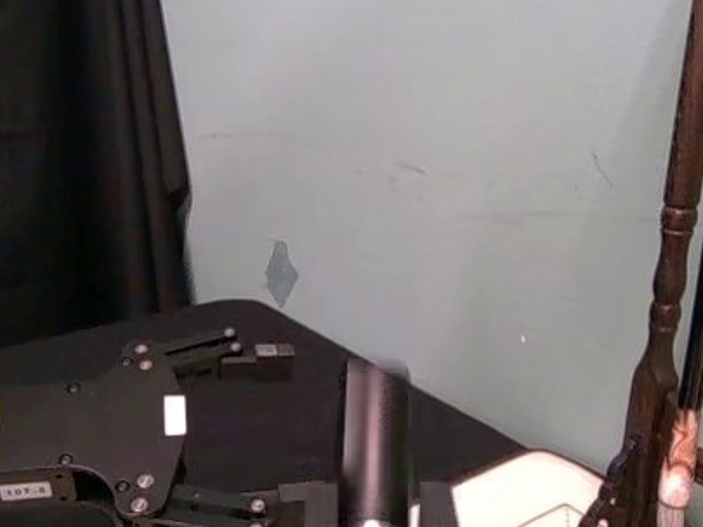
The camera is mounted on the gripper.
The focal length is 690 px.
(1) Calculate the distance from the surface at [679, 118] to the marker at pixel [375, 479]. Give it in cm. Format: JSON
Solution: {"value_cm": 18.7}
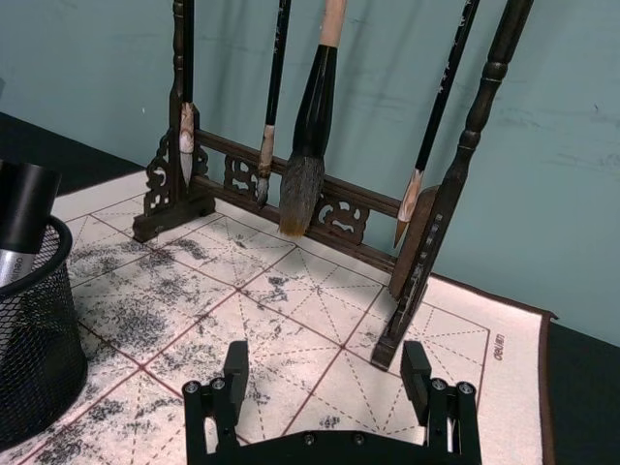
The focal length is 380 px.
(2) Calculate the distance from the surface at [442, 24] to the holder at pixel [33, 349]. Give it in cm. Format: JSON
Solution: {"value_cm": 36.5}
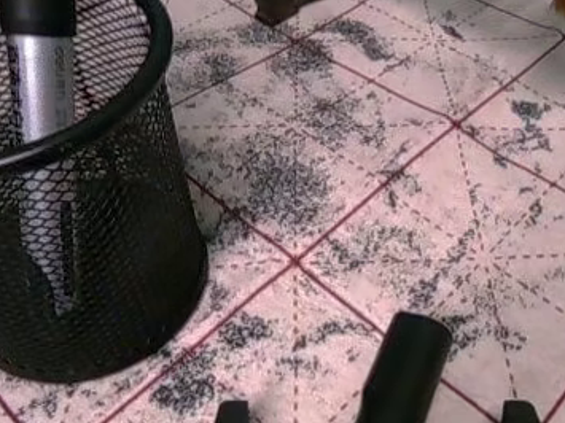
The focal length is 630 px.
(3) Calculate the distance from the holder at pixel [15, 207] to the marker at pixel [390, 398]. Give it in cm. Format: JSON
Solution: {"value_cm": 10.9}
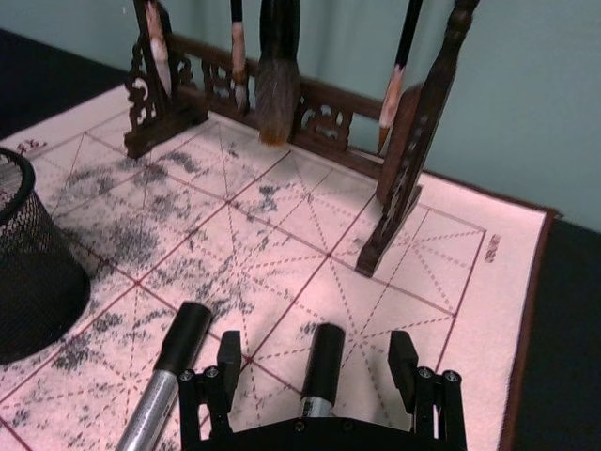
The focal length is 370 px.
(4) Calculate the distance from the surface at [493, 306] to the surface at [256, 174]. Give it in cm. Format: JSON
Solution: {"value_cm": 22.5}
